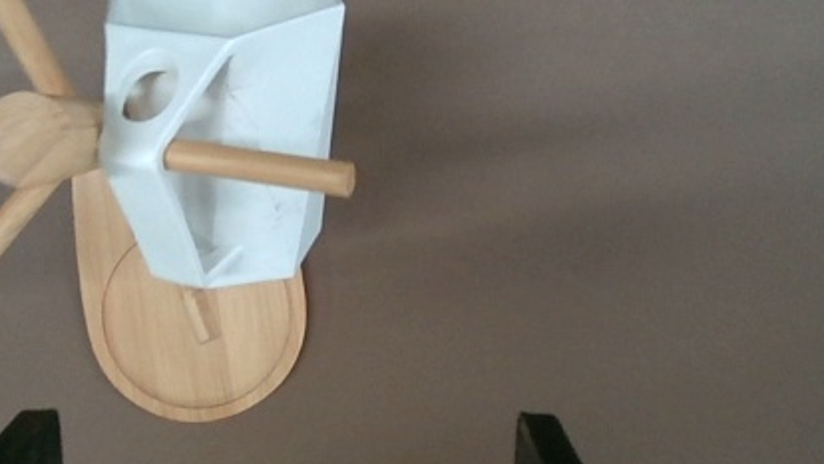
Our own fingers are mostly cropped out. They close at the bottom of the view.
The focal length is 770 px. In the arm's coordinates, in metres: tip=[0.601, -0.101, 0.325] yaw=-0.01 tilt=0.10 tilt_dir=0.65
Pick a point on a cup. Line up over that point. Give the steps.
Cup: at (227, 110)
Going straight down, the gripper lands at: (282, 251)
Error right in the picture: about -0.017 m
Error up in the picture: about 0.079 m
Picture right, in the arm's axes = (cos(yaw), sin(yaw)) = (cos(-0.01), sin(-0.01)) = (1.000, -0.010)
Picture up, in the arm's axes = (-sin(yaw), cos(yaw)) = (0.010, 1.000)
Move = error right * picture right + error up * picture up = -0.017 * (1.000, -0.010) + 0.079 * (0.010, 1.000) = (-0.016, 0.079) m
Goal = tip + move = (0.601, -0.101) + (-0.016, 0.079) = (0.585, -0.022) m
Length of the move = sqrt((-0.016)^2 + 0.079^2) = 0.081 m
Lined up to begin with (within 0.02 m)? 0.081 >= 0.02, so no
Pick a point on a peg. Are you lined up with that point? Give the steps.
Peg: at (271, 168)
Going straight down, the gripper lands at: (282, 251)
Error right in the picture: about -0.004 m
Error up in the picture: about 0.061 m
Picture right, in the arm's axes = (cos(yaw), sin(yaw)) = (cos(-0.01), sin(-0.01)) = (1.000, -0.010)
Picture up, in the arm's axes = (-sin(yaw), cos(yaw)) = (0.010, 1.000)
Move = error right * picture right + error up * picture up = -0.004 * (1.000, -0.010) + 0.061 * (0.010, 1.000) = (-0.003, 0.061) m
Goal = tip + move = (0.601, -0.101) + (-0.003, 0.061) = (0.598, -0.040) m
Length of the move = sqrt((-0.003)^2 + 0.061^2) = 0.061 m
Lined up (within 0.02 m)? 0.061 >= 0.02, so no
